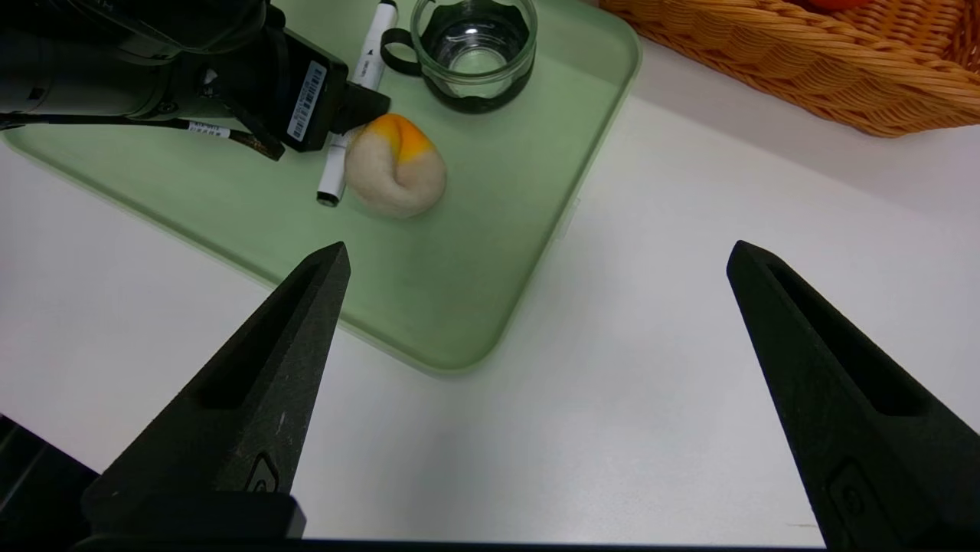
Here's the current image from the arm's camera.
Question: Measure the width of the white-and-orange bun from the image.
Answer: 2.2 in

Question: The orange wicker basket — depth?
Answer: 9.6 in

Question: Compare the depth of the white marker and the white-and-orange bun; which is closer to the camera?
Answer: The white-and-orange bun

